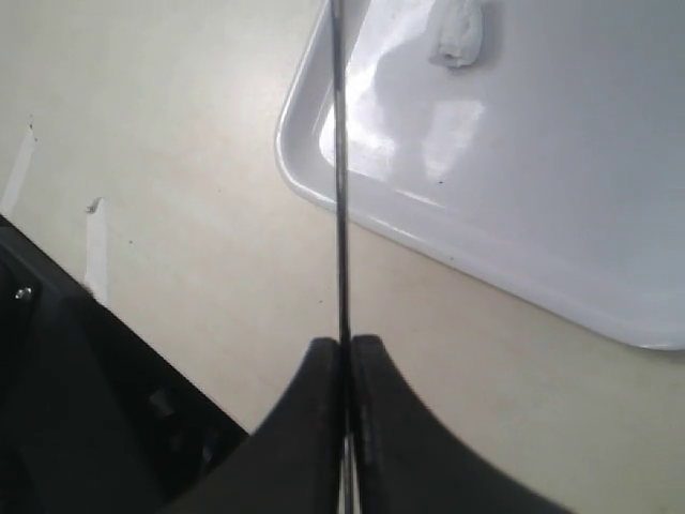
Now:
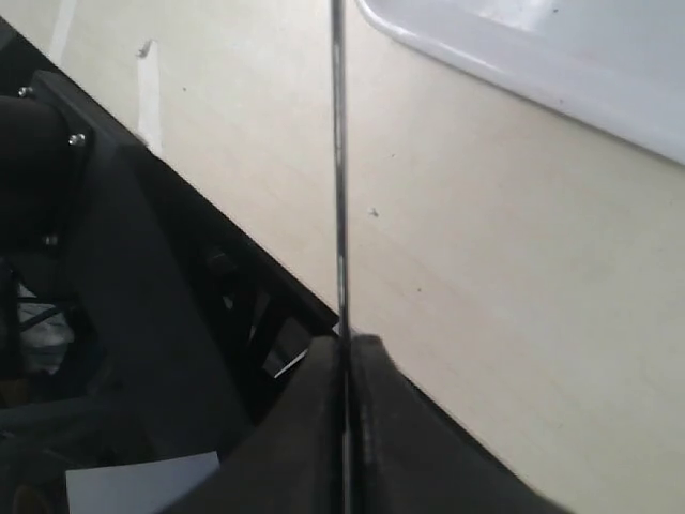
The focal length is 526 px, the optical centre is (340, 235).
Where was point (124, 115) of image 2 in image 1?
[72, 266]
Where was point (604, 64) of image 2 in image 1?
[482, 228]
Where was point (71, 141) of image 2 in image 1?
[17, 296]
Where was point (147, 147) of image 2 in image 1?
[92, 296]
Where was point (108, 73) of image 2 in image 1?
[58, 227]
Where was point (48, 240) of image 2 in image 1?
out of view
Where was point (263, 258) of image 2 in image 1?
[206, 402]
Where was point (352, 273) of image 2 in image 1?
hidden
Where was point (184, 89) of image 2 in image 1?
[130, 242]
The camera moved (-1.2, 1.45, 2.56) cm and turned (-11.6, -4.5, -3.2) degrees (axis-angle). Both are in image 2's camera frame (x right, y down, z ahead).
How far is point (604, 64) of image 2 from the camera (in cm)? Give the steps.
Match in image 1: (482, 228)
Lens distortion: small
Without the rotation = (482, 228) rotated by (11.6, 4.5, 3.2) degrees = (534, 128)
Shift in x = 534 - 604 = -70 px
Pixels from centre = 534 - 340 = 194 px
Depth = (focal length * move right - pixels from centre * move ahead) / shift = (526 * (-1.2) - 194 * 2.56) / (-70) = (-631.2 - 496.64) / (-70) = -1127.84 / (-70) = 16.1 cm
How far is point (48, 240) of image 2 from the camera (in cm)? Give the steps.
Match in image 1: out of view, so can't triangulate
Depth ~ 34.3 cm
